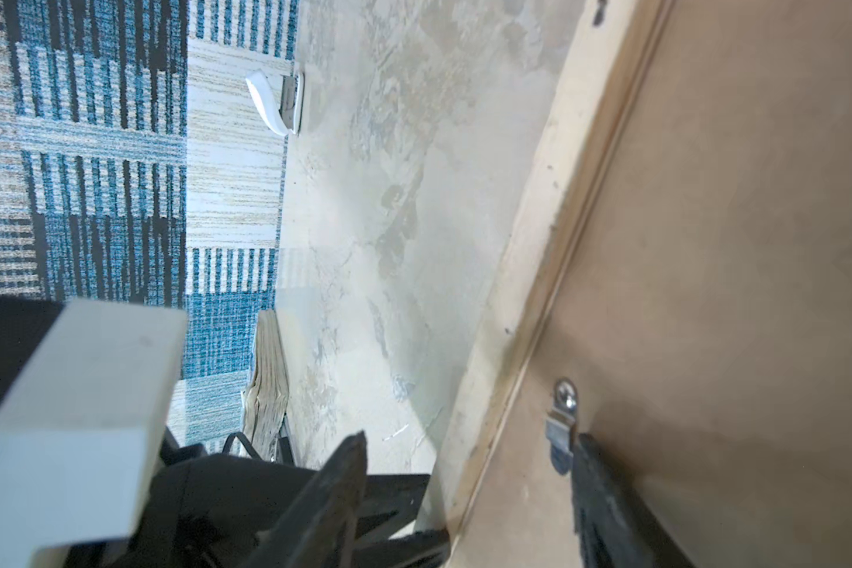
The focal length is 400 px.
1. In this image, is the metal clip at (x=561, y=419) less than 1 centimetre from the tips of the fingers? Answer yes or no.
no
